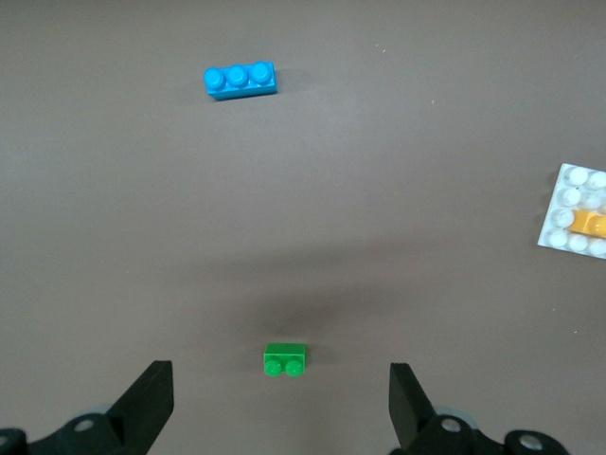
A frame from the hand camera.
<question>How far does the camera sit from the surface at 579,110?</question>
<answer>53.1 cm</answer>
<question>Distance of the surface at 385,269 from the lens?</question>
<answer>57.2 cm</answer>
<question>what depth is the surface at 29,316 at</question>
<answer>58.9 cm</answer>
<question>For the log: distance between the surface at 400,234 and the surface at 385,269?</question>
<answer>5.9 cm</answer>
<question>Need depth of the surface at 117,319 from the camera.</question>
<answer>58.9 cm</answer>
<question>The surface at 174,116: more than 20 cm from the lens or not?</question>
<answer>yes</answer>
